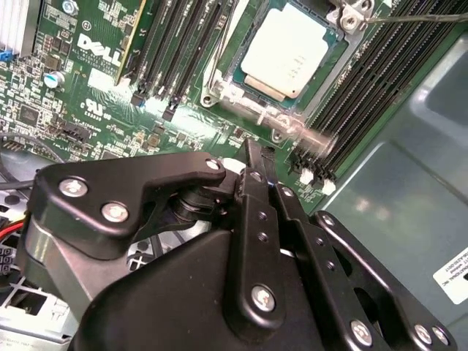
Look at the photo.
1. Depth to the cpu, please. I need it in millimeters. Answer in a sentence.
The cpu sits about 171 millimetres away.
2. Confirm or deny: the cpu is wider than 20 millimetres. True or false?
True.
